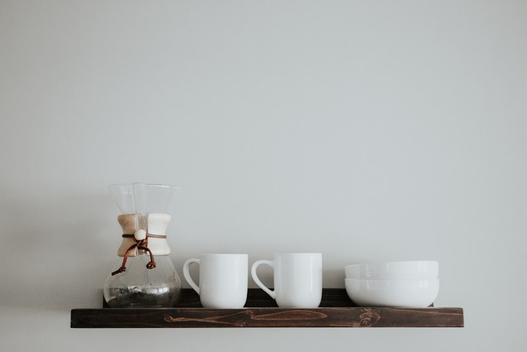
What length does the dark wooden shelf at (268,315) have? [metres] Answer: 0.701 metres
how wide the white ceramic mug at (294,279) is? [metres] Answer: 0.138 metres
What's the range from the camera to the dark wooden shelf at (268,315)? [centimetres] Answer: 119.6 centimetres
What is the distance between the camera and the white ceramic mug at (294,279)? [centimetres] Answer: 124.4 centimetres
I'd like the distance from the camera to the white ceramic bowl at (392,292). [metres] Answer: 1.218 metres
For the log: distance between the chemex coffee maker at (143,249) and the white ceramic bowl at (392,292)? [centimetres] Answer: 47.0 centimetres
